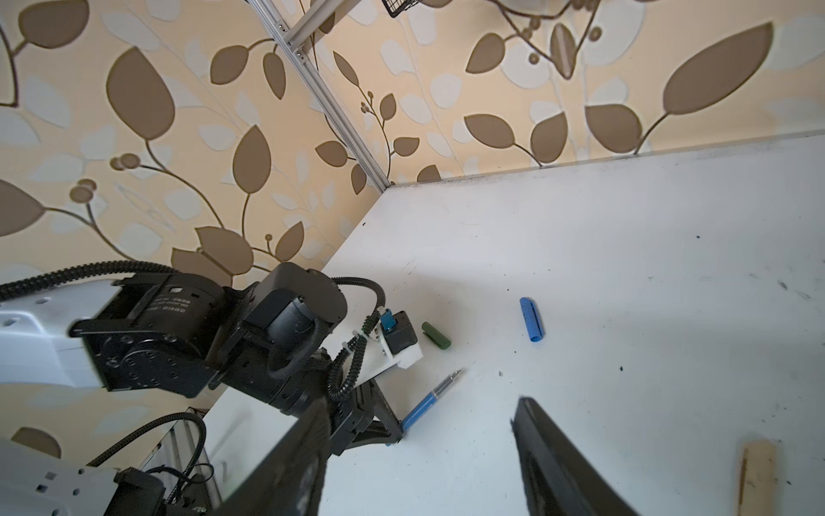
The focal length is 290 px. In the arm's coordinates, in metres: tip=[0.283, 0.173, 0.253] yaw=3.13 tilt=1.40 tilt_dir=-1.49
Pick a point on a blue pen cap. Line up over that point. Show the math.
Blue pen cap: pixel (528, 307)
Where the gripper would land: below the picture
Error right in the picture ≈ 0.038 m
Error up in the picture ≈ 0.206 m
Picture right, in the arm's axes = (cos(yaw), sin(yaw)) = (cos(3.13), sin(3.13)) = (-1.000, 0.012)
Picture up, in the arm's axes = (-sin(yaw), cos(yaw)) = (-0.012, -1.000)
Move = error right × picture right + error up × picture up = 0.038 × (-1.000, 0.012) + 0.206 × (-0.012, -1.000) = (-0.040, -0.206) m
New position = tip + move = (0.283, 0.173) + (-0.040, -0.206) = (0.243, -0.033) m
Length of the move = √((-0.040)² + (-0.206)²) = 0.210 m
Lined up already (within 0.02 m)? 0.210 ≥ 0.02, so no
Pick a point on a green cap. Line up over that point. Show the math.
Green cap: pixel (431, 332)
Where the gripper would land: below the picture
Error right in the picture ≈ -0.104 m
Error up in the picture ≈ 0.223 m
Picture right, in the arm's axes = (cos(yaw), sin(yaw)) = (cos(3.13), sin(3.13)) = (-1.000, 0.012)
Picture up, in the arm's axes = (-sin(yaw), cos(yaw)) = (-0.012, -1.000)
Move = error right × picture right + error up × picture up = -0.104 × (-1.000, 0.012) + 0.223 × (-0.012, -1.000) = (0.101, -0.224) m
New position = tip + move = (0.283, 0.173) + (0.101, -0.224) = (0.384, -0.051) m
Length of the move = √(0.101² + (-0.224)²) = 0.246 m
Lined up already (within 0.02 m)? 0.246 ≥ 0.02, so no
